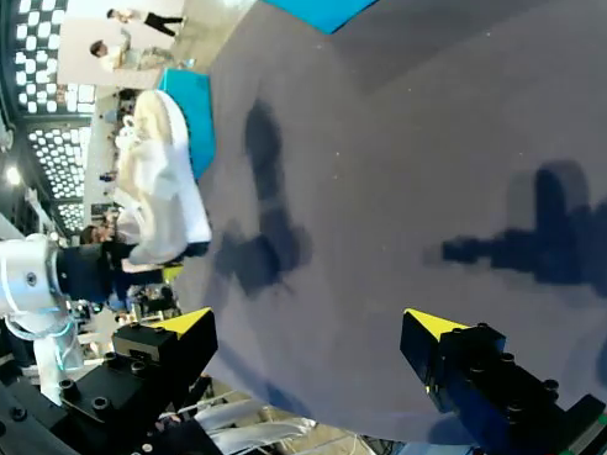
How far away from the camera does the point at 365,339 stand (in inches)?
13.04

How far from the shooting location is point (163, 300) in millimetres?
3557

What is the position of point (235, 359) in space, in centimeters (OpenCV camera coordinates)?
(-19.2, 36.8, 63.9)

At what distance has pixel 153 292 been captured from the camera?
344.6 centimetres

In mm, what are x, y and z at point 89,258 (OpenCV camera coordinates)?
(-240, 37, 216)

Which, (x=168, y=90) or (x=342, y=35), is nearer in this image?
(x=342, y=35)

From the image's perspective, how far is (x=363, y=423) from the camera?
33.6 centimetres

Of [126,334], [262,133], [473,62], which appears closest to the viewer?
[126,334]

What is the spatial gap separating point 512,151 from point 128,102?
8.87m

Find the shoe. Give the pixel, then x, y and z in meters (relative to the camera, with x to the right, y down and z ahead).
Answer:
[163, 180], at (-0.186, -0.061, 0.305)

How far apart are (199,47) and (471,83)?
13.496 ft

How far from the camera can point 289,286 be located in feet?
1.44

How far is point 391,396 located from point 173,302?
4.13 metres

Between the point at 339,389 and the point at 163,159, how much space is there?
442 mm

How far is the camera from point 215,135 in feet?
2.03

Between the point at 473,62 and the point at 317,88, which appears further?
the point at 317,88

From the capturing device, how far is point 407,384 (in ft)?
0.93

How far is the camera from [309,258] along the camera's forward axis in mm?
399
